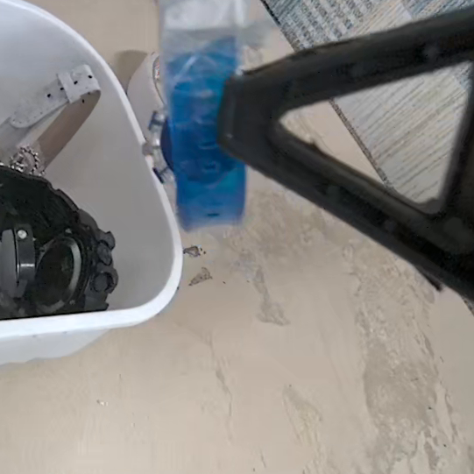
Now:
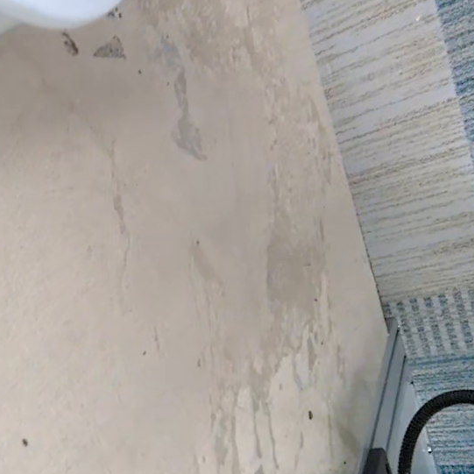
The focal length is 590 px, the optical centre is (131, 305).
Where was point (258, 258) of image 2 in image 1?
[354, 384]
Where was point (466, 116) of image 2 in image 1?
out of view
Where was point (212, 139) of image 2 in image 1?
[293, 307]
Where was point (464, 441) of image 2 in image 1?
out of view
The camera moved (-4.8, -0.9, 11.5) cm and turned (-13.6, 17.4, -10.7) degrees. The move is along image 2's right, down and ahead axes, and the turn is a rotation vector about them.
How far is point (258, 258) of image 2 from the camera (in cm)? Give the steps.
In image 1: (354, 384)
Lens distortion: small
Without the rotation = (354, 384) rotated by (13.6, -17.4, 10.7) degrees = (160, 264)
Disparity in x = 160 - 258 = -98 px
Pixels from centre = 160 - 131 = 29 px
Depth = (focal length · move right - pixels from centre · move ahead) / disparity = (590 · (-4.8) - 29 · 11.5) / (-98) = (-2832 - 333.5) / (-98) = -3165.5 / (-98) = 32.3 cm
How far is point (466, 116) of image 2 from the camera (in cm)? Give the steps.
In image 1: out of view, so can't triangulate
Depth ≈ 51.6 cm
